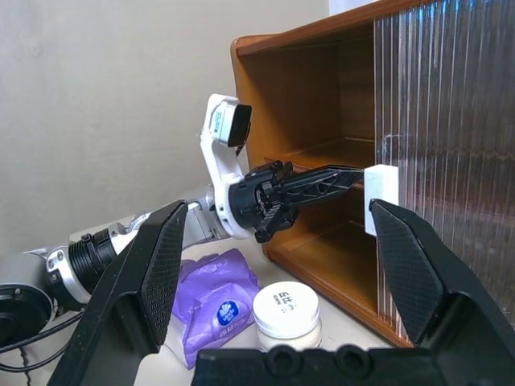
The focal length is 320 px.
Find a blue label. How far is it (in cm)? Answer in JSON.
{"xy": [228, 311], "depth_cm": 31.3}
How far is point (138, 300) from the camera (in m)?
0.07
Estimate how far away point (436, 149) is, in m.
0.20
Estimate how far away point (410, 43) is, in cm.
19.9
